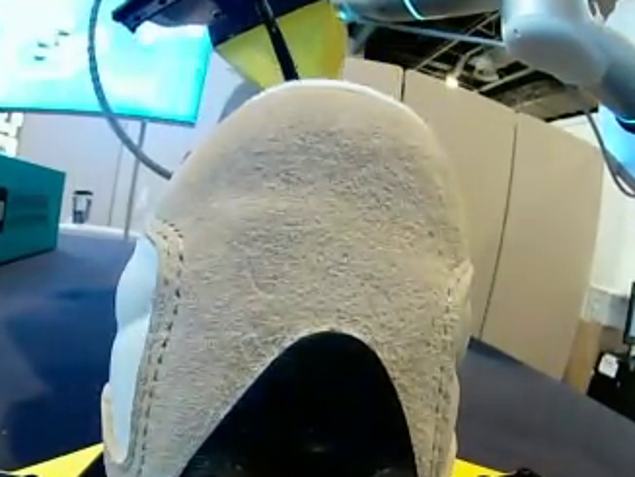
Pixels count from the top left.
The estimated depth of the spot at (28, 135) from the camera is 2.02 m.
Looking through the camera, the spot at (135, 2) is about 0.16 m away.
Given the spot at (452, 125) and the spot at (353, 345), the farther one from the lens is the spot at (452, 125).
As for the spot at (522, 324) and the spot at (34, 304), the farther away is the spot at (522, 324).
